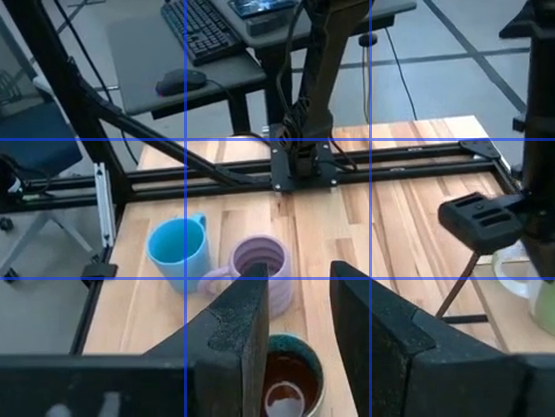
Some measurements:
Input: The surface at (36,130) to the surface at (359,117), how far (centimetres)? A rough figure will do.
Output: 161
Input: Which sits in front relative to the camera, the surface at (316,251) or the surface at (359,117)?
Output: surface at (316,251)
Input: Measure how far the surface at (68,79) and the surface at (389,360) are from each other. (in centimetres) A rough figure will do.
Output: 63
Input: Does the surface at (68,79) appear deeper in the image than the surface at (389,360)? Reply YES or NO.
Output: YES.
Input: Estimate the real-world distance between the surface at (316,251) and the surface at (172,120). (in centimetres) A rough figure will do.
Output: 184
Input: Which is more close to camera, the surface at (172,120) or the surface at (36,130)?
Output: surface at (36,130)
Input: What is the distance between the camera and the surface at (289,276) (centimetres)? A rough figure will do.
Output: 52
